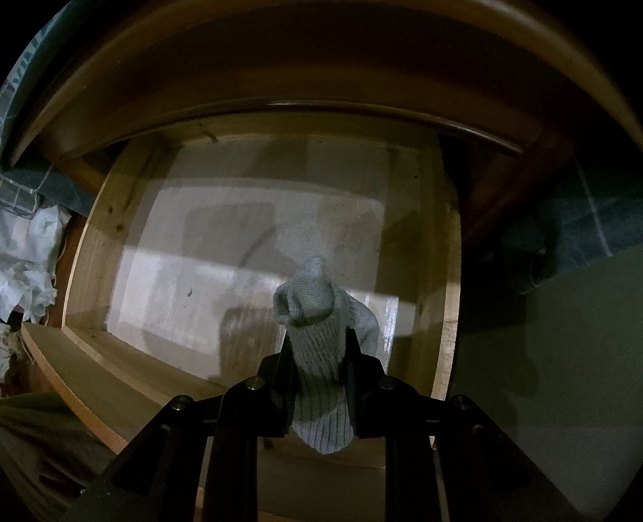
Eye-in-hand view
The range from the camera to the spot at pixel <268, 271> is 22.3 centimeters.
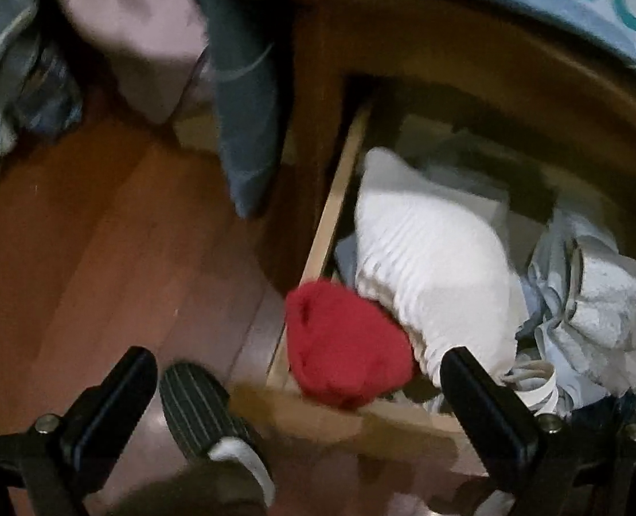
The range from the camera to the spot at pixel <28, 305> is 51.1 centimeters.
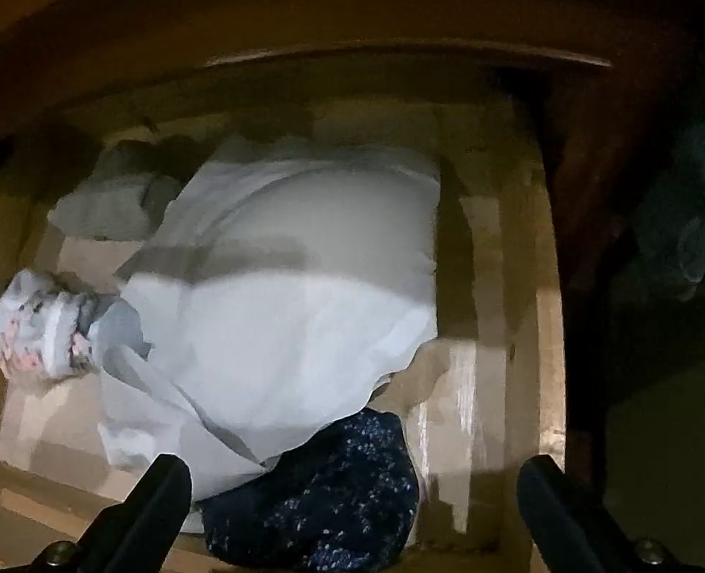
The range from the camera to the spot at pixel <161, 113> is 31.1 centimeters.
